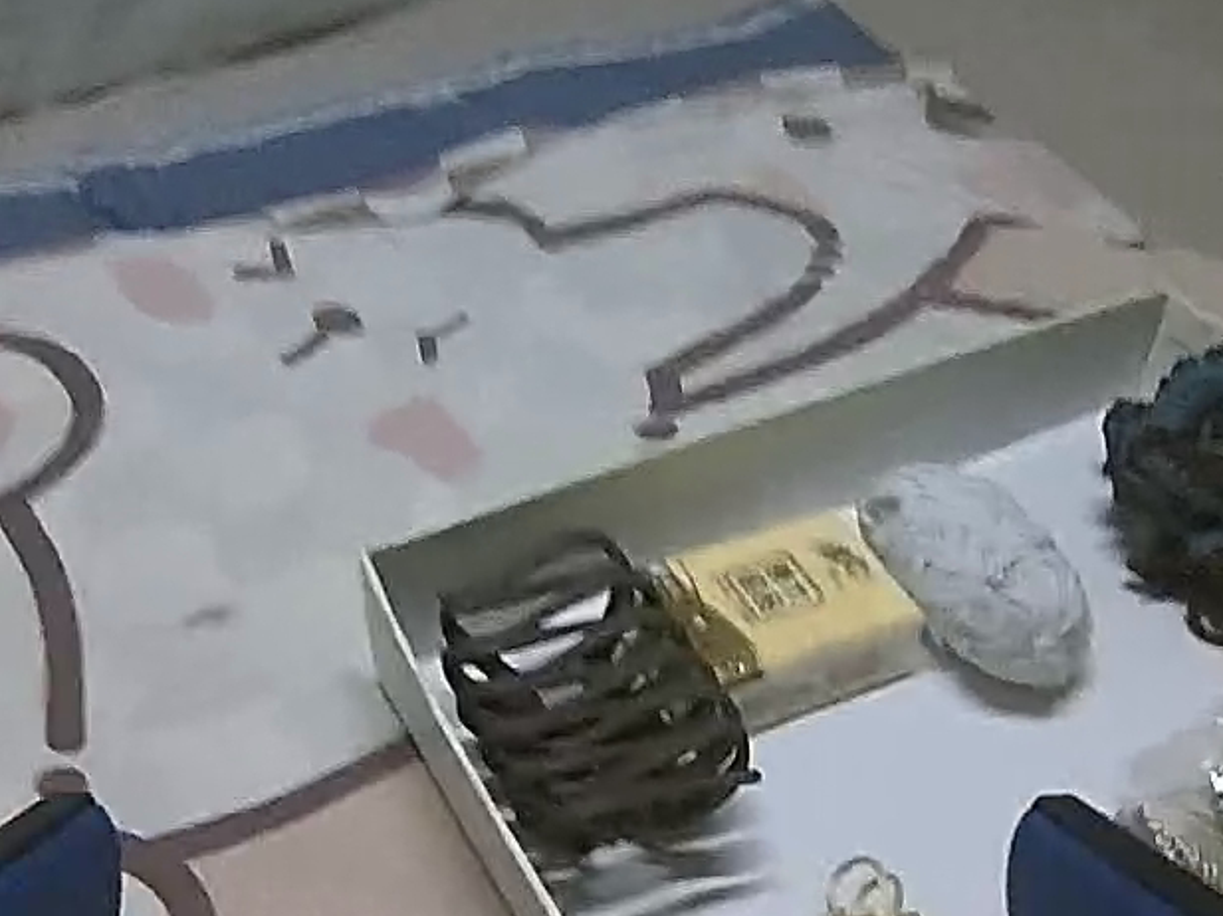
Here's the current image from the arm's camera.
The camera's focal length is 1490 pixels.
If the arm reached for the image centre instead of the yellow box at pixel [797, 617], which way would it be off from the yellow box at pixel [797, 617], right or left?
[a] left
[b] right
a
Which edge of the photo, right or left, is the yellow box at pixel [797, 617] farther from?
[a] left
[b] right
a
